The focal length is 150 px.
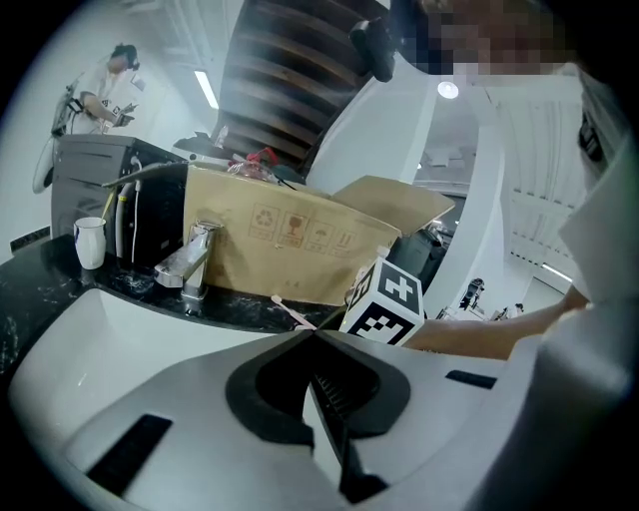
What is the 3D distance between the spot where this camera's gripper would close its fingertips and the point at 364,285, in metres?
0.07

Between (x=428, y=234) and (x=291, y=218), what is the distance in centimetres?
96.9

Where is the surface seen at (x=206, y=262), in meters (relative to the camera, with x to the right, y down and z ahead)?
(-0.213, 0.014, 0.246)

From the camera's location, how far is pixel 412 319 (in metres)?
0.12

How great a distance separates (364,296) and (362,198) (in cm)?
63.2

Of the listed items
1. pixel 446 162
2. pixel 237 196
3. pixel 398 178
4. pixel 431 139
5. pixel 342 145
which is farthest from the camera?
pixel 446 162

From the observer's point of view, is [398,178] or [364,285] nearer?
[364,285]

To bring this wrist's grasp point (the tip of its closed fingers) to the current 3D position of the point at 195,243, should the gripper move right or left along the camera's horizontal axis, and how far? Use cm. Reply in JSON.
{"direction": "left", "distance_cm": 22.2}

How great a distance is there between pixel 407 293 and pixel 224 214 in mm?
325

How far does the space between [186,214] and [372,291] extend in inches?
13.88

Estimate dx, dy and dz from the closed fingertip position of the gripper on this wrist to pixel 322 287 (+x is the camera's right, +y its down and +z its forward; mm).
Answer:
(3, 35, 296)

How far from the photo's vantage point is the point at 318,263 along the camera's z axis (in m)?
0.36

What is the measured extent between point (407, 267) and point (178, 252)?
1.11 metres

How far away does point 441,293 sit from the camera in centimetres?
100.1

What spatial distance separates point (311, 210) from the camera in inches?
11.57

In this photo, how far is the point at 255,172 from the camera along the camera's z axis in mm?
514

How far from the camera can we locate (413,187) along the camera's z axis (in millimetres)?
535

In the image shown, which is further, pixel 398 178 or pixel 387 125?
pixel 387 125

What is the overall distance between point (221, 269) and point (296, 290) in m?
0.19

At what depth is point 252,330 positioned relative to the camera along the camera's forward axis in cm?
26.0

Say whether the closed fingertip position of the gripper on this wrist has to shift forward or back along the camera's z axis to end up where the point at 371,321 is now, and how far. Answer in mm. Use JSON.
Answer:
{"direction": "forward", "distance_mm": 26}

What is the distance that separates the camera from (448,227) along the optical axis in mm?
4537

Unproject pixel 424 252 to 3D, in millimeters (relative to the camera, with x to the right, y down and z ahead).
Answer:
(766, -27, 958)

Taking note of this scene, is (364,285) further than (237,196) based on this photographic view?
No

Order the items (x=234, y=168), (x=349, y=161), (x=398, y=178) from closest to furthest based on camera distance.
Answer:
1. (x=234, y=168)
2. (x=398, y=178)
3. (x=349, y=161)

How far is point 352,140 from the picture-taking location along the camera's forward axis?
1.15 metres

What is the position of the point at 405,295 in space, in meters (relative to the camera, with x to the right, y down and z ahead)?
(0.090, 0.042, 0.140)
